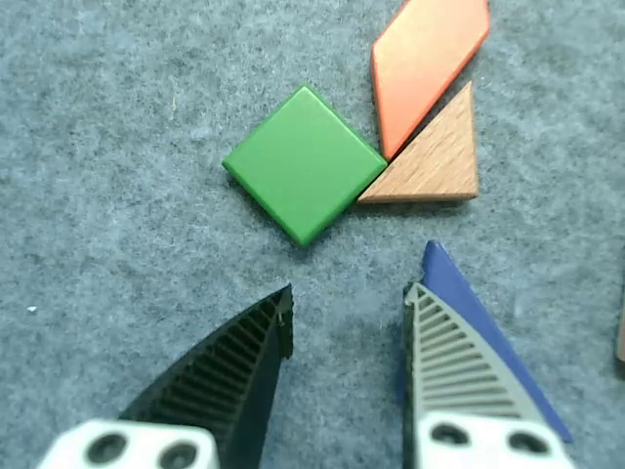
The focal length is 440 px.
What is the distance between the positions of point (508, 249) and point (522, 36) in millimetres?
67

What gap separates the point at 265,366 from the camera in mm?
99

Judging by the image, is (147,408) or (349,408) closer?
(147,408)

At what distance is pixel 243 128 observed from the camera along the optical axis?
0.139 metres

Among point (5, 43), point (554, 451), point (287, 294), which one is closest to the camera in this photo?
point (554, 451)

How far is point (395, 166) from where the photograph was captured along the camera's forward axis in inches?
5.02

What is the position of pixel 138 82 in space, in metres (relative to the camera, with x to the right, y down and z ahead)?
(-0.056, -0.048, 0.142)

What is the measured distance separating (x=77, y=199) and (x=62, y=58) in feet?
0.155

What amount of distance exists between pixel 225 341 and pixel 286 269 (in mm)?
39

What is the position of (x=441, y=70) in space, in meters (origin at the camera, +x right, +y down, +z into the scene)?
(0.038, -0.047, 0.129)

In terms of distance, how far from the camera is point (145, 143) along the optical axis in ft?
0.458

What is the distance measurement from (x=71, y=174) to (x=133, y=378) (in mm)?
66

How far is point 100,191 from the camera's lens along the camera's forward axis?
0.139 m

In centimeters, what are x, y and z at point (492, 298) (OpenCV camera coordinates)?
(5.4, 1.9, 13.2)

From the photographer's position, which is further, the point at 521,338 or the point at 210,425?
the point at 521,338

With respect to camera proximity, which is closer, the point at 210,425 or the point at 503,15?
the point at 210,425

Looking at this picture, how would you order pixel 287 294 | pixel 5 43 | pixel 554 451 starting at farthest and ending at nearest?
pixel 5 43 → pixel 287 294 → pixel 554 451

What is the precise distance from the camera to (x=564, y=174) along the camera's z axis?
0.134 meters

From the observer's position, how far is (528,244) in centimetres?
13.3

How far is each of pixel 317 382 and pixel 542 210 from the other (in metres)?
0.085

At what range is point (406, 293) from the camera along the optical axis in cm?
12.5

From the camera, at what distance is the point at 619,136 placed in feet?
0.442

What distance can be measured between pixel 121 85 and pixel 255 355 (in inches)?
3.88
